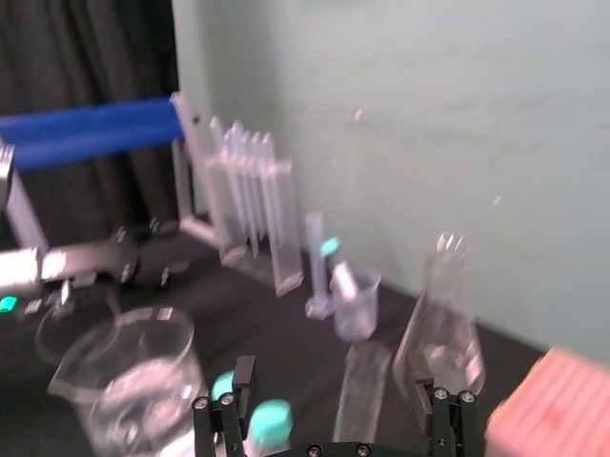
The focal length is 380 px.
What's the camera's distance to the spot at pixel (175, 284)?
54.2 centimetres
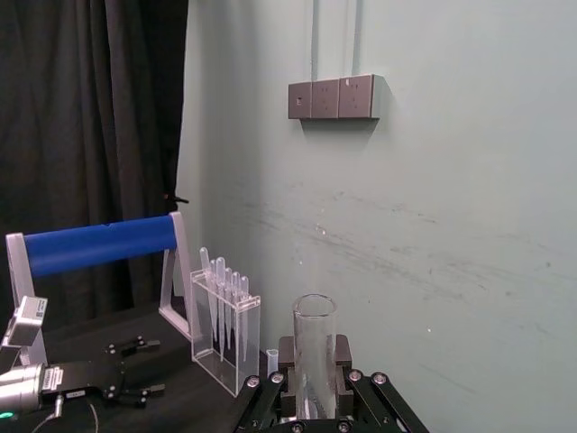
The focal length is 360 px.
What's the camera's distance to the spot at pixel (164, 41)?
109.4 centimetres
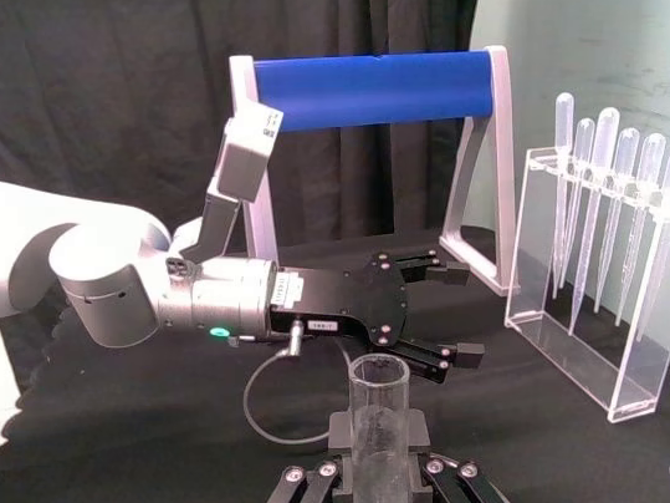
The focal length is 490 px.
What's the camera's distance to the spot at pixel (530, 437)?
37.4 centimetres
